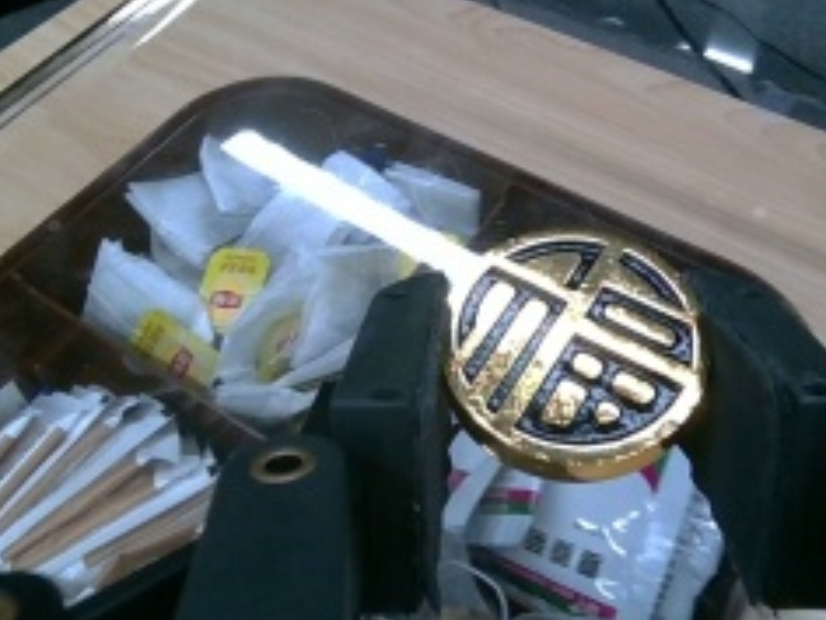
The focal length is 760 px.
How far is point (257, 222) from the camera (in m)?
0.285
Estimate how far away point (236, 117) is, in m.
0.307
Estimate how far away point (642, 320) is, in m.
0.092
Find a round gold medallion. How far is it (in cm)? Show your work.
Pixel: (575, 373)
Edge pixels: (453, 355), (701, 355)
Span in pixels = 701 - 453 = 248 px
Real span ≈ 2.9 cm
Distance from the camera = focal length · real span / span in pixels = 760 · 2.9 / 248 = 8.9 cm
